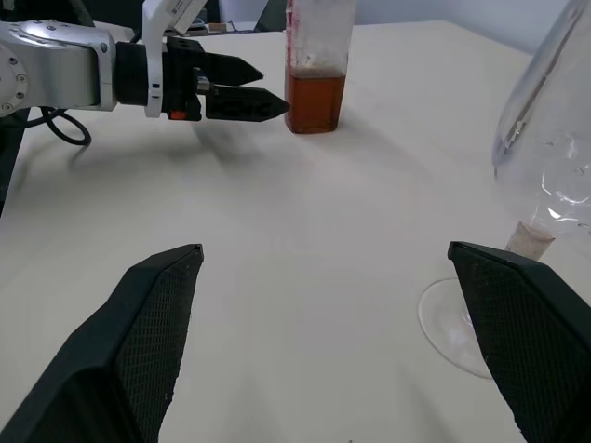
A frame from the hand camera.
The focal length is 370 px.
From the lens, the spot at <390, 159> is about 35.2 cm away.
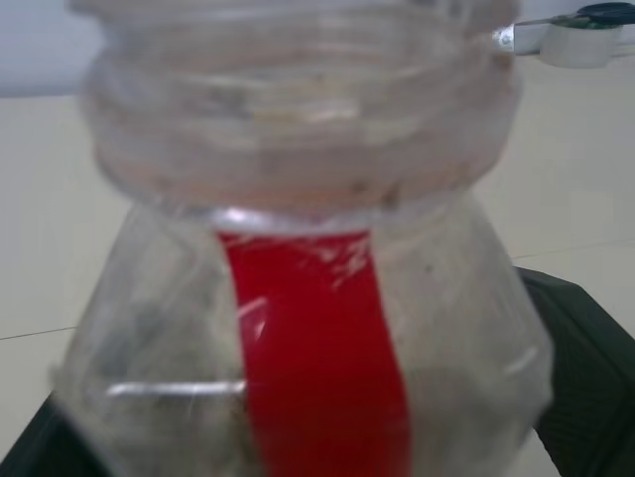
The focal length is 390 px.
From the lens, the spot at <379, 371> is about 7.7 cm away.
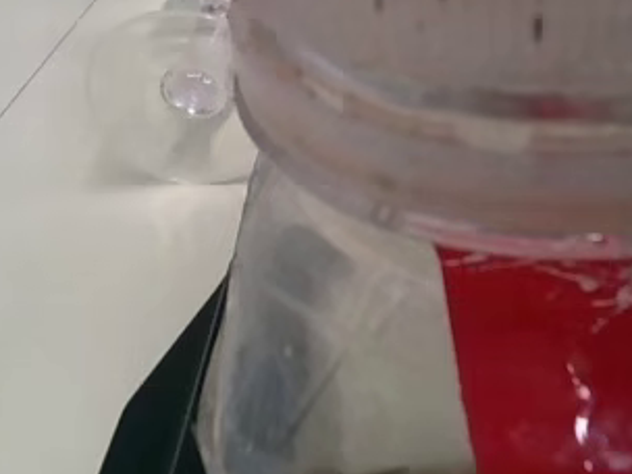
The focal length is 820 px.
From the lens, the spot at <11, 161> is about 32.0 cm away.
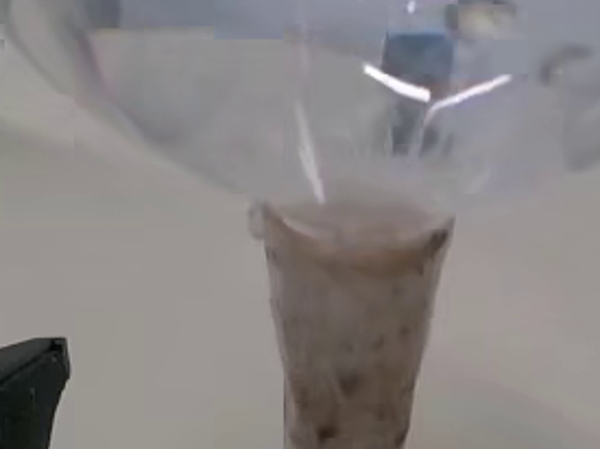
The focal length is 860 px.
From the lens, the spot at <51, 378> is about 9.0 cm away.
